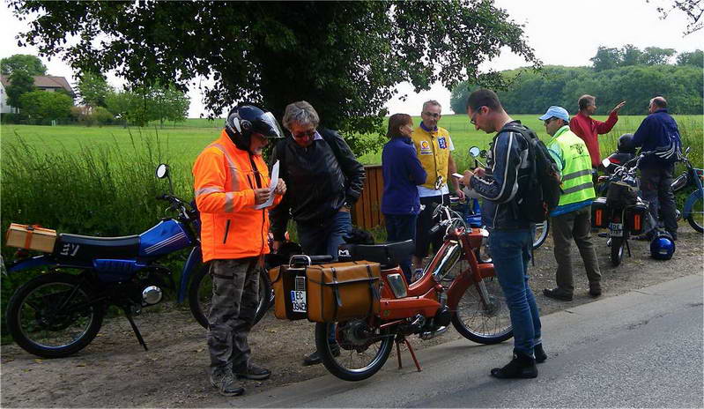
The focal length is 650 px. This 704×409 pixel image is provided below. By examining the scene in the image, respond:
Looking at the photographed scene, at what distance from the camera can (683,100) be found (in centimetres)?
2019

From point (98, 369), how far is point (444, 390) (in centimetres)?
268

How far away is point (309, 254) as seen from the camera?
5492 mm

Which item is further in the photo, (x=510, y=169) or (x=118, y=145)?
(x=118, y=145)

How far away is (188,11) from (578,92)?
12.3 m

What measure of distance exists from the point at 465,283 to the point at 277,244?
164cm

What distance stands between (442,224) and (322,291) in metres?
1.75

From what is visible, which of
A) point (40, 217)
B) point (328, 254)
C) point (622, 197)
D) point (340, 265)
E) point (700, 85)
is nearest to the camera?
point (340, 265)

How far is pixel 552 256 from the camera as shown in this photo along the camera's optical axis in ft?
31.1

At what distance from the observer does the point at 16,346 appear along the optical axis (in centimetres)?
558

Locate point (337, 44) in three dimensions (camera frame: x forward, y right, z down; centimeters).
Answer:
(793, -17, -195)

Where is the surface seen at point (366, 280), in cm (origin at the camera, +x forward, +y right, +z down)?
(449, 10, 53)

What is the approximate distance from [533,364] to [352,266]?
5.27 ft

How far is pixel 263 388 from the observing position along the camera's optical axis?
4.78 meters

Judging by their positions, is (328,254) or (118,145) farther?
(118,145)

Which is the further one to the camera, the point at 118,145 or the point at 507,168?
the point at 118,145

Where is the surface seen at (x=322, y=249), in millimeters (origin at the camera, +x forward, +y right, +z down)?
(5508, -247, 385)

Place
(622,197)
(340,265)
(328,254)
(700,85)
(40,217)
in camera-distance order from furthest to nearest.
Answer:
(700,85) → (622,197) → (40,217) → (328,254) → (340,265)

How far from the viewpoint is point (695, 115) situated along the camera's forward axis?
19.8m

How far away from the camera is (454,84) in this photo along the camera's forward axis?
35.6 ft

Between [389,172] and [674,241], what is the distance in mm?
5944

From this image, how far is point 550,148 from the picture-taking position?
284 inches

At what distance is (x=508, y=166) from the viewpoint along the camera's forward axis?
4.57 m
